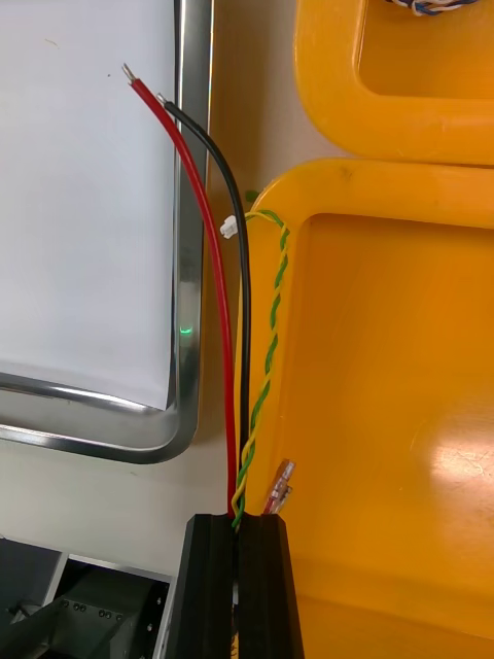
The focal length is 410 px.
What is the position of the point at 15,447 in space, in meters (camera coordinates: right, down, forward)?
(-0.155, 0.083, 0.282)

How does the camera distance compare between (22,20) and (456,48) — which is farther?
(22,20)

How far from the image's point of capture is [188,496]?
27.2cm

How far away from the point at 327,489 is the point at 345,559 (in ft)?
0.20

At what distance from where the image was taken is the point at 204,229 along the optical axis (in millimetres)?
179

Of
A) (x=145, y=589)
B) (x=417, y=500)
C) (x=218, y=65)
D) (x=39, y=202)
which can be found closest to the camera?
(x=218, y=65)

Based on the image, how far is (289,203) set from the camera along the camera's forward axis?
4.63 inches

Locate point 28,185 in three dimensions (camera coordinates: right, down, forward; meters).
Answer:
(-0.103, -0.070, 0.198)

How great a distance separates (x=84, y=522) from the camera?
30.2cm

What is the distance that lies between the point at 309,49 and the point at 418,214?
0.170 ft

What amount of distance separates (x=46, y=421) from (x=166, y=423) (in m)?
0.07

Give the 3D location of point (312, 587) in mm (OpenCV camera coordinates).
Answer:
(52, 180, 280)

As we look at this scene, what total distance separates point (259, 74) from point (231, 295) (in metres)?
0.10

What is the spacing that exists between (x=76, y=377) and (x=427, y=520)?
8.88 inches

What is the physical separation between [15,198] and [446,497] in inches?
11.14

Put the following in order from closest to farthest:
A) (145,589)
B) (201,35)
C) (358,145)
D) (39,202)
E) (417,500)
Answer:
(358,145) < (201,35) < (39,202) < (417,500) < (145,589)

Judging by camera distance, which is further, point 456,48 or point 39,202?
point 39,202

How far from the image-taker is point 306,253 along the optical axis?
0.618ft

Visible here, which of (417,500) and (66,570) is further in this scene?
(66,570)

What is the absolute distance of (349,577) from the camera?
270mm

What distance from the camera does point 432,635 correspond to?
0.893 feet

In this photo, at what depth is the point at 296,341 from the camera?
208 mm

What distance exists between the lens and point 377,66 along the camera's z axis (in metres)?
0.15
